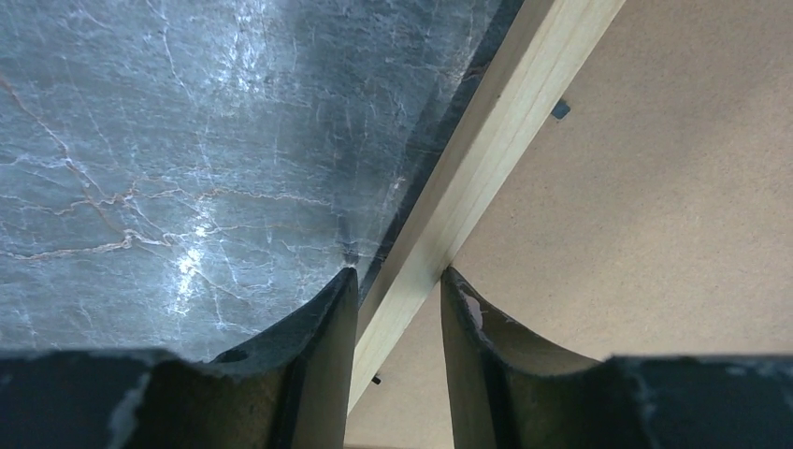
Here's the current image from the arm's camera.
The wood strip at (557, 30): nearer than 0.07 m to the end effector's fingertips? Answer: No.
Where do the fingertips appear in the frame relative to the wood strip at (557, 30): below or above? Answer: Below.
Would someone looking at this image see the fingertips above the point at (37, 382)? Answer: Yes.
